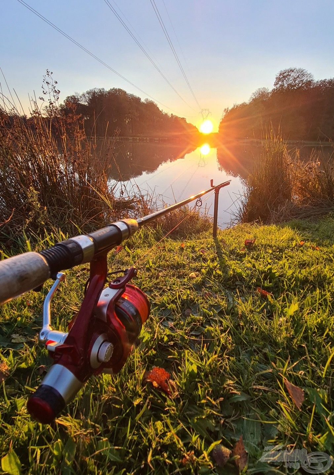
### What's the depth of the red fishing reel at (90, 337) in this frame? Tell me briefly.
About 7.8in from the camera.

### Using depth, how far is the red fishing reel at (90, 337) from the spot at pixel (142, 344)? Tell me briefly.
That's roughly 3.5in.

### So how far away from us is the spot at pixel (142, 344) in this picture? Tell me briefly.
Approximately 10.8in.

### Compute the depth of the spot at pixel (181, 335) in camera coordinates. Tell me briefly.
11.3in or so.

